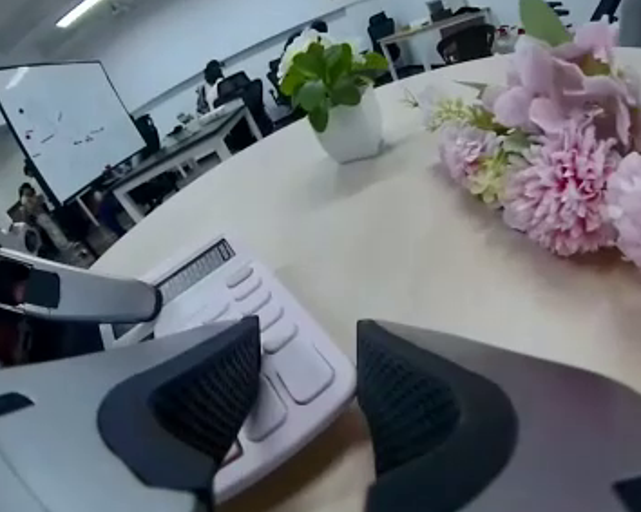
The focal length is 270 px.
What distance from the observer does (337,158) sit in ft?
0.968

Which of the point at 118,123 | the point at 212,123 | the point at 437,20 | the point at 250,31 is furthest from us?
the point at 250,31

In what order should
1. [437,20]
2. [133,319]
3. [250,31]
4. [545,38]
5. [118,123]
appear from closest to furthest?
[545,38] → [133,319] → [118,123] → [437,20] → [250,31]

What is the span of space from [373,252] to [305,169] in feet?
0.663

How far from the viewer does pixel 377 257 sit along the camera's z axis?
0.180 m

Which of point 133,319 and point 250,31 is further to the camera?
point 250,31

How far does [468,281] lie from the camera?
13.9 cm

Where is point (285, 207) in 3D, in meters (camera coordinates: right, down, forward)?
(-0.038, -0.051, 0.287)

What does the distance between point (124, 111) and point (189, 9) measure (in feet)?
9.304

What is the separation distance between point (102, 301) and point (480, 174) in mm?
227

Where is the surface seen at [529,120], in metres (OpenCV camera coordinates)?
(0.098, -0.056, 0.098)

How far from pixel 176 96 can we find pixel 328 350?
5132 mm

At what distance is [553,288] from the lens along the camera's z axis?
4.41 inches

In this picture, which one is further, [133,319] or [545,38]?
[133,319]

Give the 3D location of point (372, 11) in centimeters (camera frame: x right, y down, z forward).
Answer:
(99.5, -420.8, 354.2)

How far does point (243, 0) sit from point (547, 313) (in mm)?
5164

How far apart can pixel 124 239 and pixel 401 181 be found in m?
0.513

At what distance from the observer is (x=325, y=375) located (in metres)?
0.107

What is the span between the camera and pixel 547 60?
80 mm

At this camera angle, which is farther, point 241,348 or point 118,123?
point 118,123

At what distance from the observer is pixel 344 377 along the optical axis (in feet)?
0.371

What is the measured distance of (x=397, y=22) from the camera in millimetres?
3517

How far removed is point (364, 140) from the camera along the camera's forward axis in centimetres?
26.5
